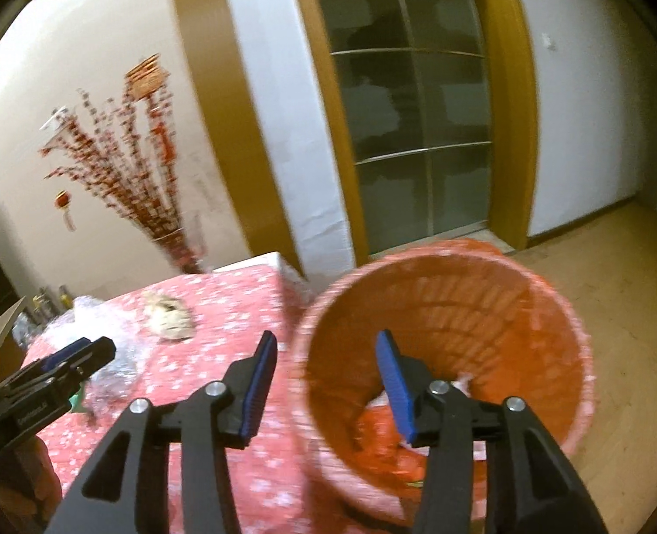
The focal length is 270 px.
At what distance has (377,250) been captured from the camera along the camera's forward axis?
56.03 inches

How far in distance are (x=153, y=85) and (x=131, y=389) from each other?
0.414 m

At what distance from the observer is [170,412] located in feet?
0.207

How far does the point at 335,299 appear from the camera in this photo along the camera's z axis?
272 mm

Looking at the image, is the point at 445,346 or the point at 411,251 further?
the point at 445,346

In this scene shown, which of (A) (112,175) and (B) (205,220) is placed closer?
(A) (112,175)

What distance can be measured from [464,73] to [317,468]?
4.995 feet

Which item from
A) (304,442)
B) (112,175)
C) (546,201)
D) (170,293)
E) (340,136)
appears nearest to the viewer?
(304,442)

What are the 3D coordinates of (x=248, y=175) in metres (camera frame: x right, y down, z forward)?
(-0.250, -0.287, 0.780)

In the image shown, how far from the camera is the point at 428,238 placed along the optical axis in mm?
1448

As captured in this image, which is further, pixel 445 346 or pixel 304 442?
pixel 445 346

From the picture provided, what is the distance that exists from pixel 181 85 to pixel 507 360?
996mm

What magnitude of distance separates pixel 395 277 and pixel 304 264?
2.405ft

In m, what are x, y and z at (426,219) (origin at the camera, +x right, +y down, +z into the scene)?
(0.536, -0.258, 1.381)

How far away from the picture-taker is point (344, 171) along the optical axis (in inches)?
33.01

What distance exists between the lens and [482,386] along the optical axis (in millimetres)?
328

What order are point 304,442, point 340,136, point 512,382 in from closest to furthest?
1. point 304,442
2. point 512,382
3. point 340,136

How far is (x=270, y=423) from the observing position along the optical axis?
18.4 cm

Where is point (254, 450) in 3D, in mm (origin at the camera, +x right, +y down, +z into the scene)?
(-57, 140, 165)

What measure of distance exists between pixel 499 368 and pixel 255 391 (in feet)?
1.131

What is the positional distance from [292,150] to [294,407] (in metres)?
0.764

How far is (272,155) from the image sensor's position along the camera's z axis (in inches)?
30.41

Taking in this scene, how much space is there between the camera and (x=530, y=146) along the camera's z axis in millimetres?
912
